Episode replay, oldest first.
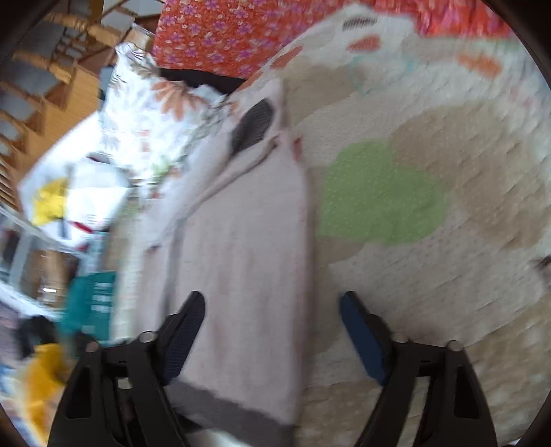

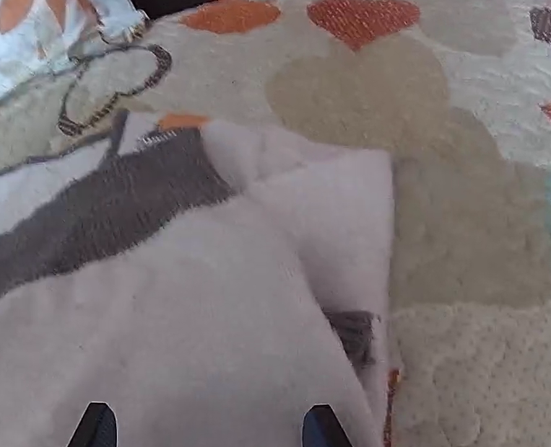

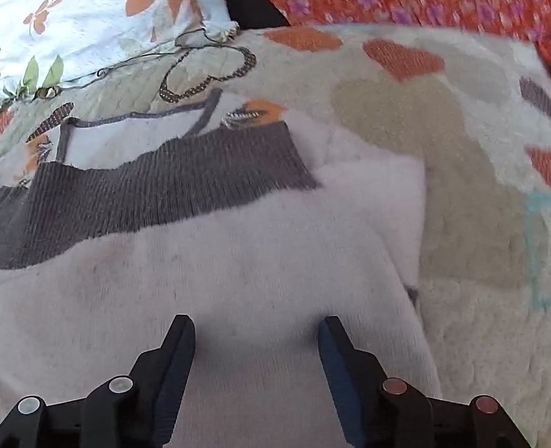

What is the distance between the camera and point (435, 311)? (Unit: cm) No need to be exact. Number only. 15
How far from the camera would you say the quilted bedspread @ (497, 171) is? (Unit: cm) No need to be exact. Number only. 20
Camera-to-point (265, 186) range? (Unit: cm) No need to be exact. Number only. 17
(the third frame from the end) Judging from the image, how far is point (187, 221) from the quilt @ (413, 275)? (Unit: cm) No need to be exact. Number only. 29
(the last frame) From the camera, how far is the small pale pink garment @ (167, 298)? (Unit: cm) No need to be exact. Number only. 14
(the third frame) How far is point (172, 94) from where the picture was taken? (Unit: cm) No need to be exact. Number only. 28
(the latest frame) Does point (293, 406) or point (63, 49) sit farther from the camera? point (63, 49)
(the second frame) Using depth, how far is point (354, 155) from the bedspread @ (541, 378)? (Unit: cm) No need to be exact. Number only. 13
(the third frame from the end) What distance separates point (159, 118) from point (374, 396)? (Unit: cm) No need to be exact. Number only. 65
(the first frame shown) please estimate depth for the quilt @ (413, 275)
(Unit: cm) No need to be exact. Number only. 9
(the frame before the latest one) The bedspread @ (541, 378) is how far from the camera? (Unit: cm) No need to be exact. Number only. 15
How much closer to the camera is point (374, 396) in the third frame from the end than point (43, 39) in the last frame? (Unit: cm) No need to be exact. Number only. 22
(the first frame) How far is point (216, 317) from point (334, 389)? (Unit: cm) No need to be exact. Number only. 13
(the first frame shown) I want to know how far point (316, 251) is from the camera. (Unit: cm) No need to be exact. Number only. 14
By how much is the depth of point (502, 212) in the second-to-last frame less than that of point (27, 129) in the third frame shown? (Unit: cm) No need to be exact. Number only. 11
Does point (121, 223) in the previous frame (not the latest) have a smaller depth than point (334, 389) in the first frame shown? no
